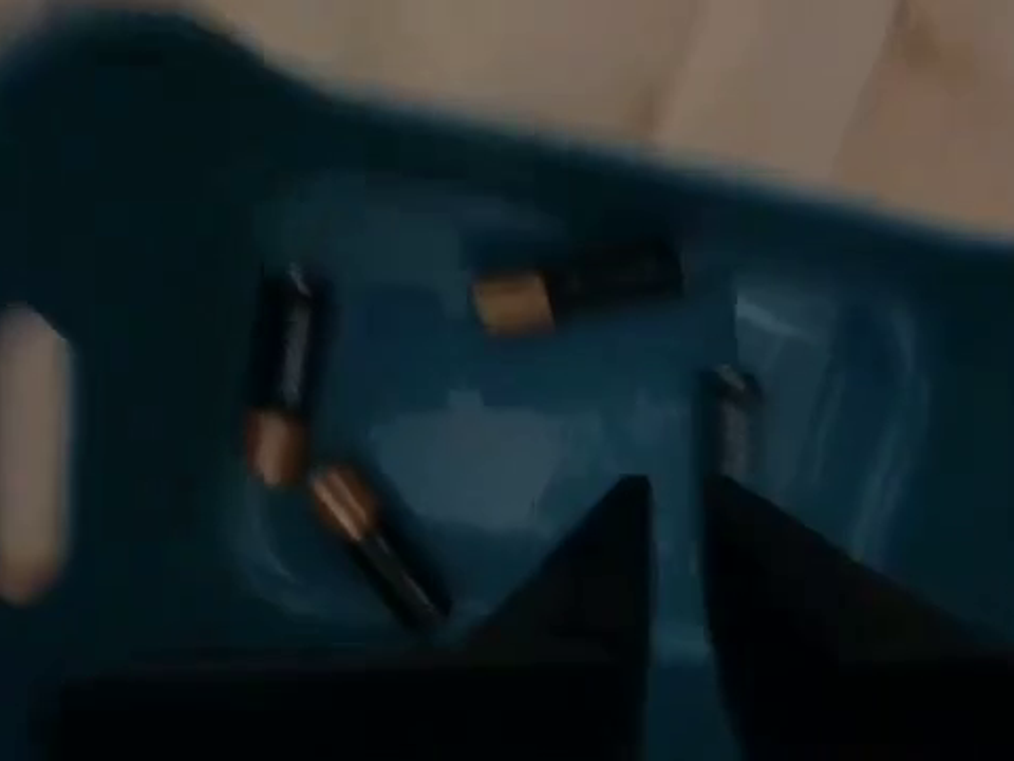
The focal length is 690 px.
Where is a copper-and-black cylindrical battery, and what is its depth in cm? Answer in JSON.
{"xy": [290, 318], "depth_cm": 16.6}
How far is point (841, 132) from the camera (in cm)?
17.2
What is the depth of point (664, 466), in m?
0.19
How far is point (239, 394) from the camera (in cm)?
16.8
